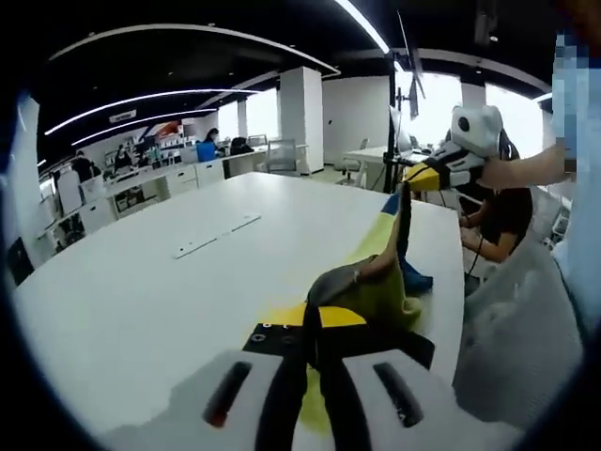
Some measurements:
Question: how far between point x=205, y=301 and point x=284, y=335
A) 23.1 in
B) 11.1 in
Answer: B)

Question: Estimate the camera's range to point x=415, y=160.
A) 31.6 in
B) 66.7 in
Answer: A)

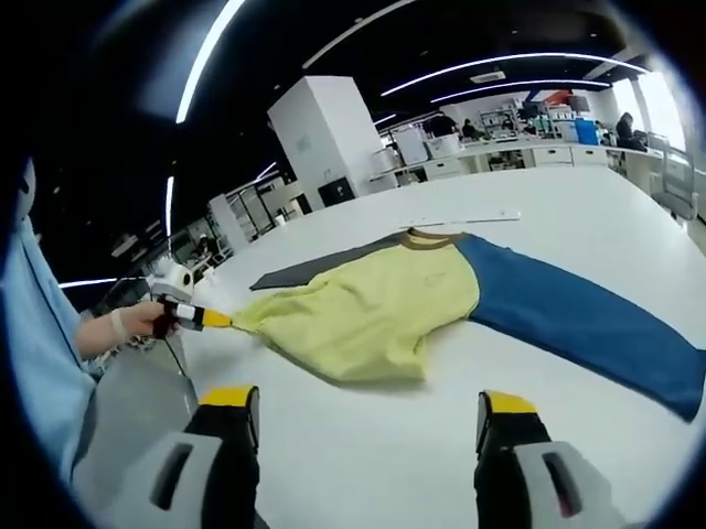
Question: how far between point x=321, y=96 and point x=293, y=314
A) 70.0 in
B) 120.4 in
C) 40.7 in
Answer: B)

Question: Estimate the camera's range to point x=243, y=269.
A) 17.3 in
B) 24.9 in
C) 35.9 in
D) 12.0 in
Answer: C)

